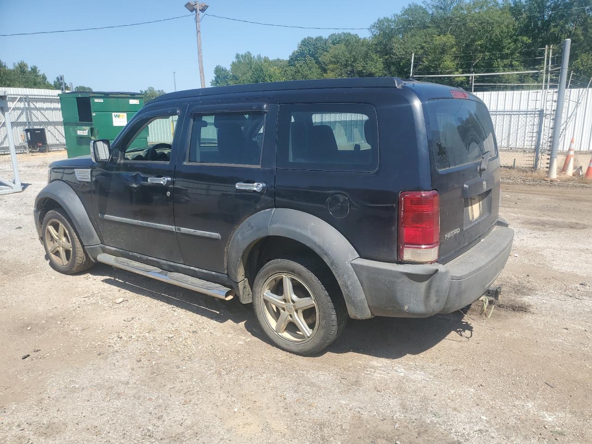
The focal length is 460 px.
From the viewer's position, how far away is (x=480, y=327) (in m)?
4.12

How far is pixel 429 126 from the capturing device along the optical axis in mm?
3029

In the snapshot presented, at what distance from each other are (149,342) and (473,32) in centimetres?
4467

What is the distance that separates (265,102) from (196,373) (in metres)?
2.17

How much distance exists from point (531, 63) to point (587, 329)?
39707 millimetres

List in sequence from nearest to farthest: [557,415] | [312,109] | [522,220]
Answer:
[557,415], [312,109], [522,220]

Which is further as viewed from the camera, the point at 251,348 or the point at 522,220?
the point at 522,220

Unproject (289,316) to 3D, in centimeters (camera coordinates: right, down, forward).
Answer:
(-5, 75, 366)

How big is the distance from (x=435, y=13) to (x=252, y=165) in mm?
51367

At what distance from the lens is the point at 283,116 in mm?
3574

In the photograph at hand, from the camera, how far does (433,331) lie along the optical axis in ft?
13.4

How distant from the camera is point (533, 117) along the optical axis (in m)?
16.7

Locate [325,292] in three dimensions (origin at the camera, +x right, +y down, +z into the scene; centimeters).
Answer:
(22, 52, 338)

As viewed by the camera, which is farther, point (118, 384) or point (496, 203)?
point (496, 203)

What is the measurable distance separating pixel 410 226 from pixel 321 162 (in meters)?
0.83

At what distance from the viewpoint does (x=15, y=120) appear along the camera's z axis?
21.8 m

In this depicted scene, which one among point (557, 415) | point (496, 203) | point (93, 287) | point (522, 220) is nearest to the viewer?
point (557, 415)

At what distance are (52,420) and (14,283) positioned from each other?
3057 millimetres

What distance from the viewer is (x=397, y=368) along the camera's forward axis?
3502 millimetres

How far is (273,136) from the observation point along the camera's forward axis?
142 inches

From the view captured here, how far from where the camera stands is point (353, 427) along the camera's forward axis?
283 cm

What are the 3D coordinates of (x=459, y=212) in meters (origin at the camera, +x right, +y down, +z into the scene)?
(1.18, -0.07, 3.30)
